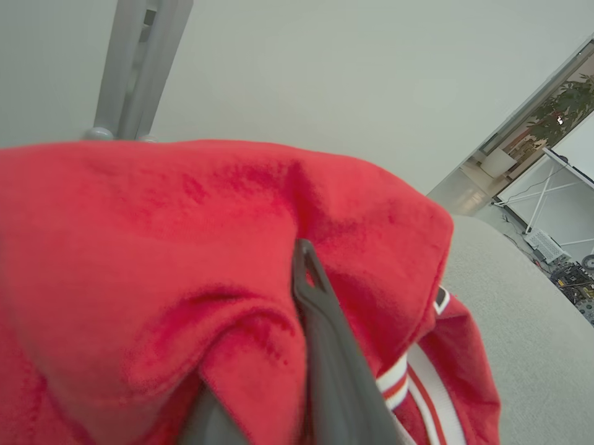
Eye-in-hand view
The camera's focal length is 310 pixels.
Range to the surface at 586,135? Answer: It's about 269.3 centimetres away.
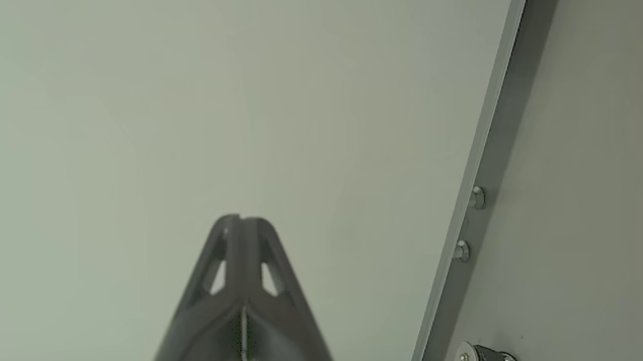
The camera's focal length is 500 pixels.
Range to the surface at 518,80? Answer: It's about 79.2 centimetres away.
